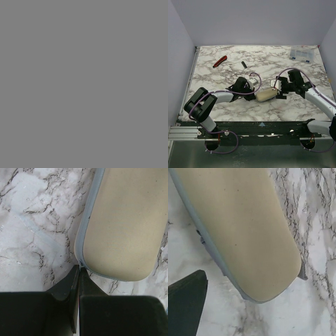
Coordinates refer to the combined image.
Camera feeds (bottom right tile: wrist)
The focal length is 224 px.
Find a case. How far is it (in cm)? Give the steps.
Pixel: (229, 204)
Opposite edges: (189, 213), (270, 179)
Size in the image = sqrt((270 - 189)^2 + (213 - 179)^2) = 88 px
True size ≈ 7.0 cm
Depth = focal length * true size / size in the image = 224 * 7.0 / 88 = 17.8 cm
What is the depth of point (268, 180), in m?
0.183
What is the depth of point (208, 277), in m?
0.233
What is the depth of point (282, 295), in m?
0.268
